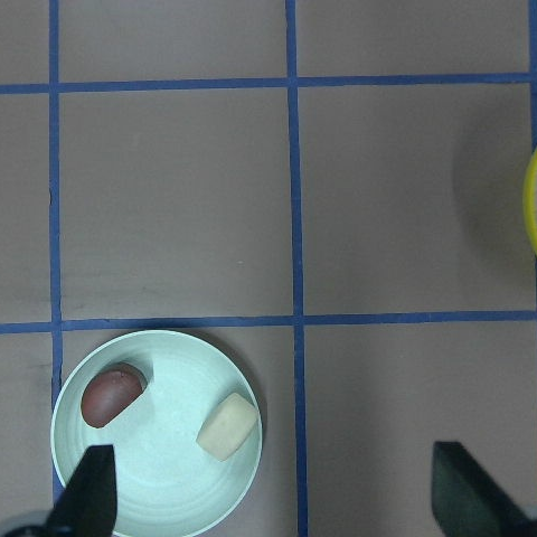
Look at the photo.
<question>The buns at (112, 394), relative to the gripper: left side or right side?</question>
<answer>left</answer>
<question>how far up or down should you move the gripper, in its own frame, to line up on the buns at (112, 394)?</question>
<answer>8.9 centimeters down</answer>
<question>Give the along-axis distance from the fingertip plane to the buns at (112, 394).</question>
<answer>30.7 centimeters</answer>
